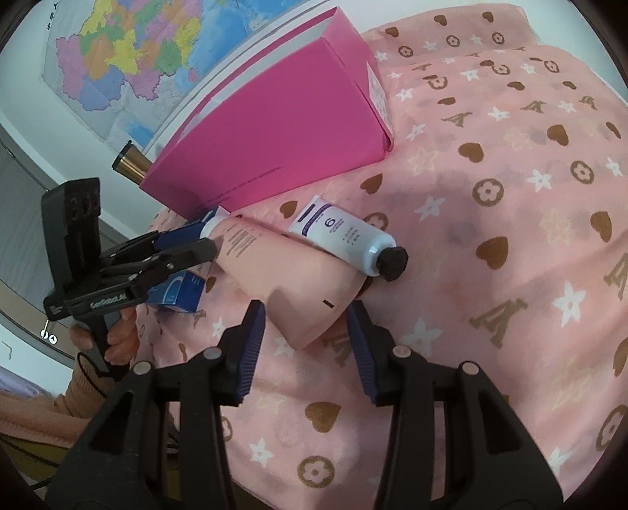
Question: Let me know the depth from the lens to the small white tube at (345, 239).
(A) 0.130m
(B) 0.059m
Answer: A

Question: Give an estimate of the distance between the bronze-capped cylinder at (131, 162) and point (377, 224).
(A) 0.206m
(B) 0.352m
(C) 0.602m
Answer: C

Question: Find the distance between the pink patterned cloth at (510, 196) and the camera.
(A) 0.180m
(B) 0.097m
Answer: B

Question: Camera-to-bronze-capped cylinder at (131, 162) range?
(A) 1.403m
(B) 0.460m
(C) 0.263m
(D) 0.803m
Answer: B

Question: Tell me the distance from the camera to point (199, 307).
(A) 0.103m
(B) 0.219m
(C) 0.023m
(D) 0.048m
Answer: B

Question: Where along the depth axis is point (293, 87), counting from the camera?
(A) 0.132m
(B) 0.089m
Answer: A

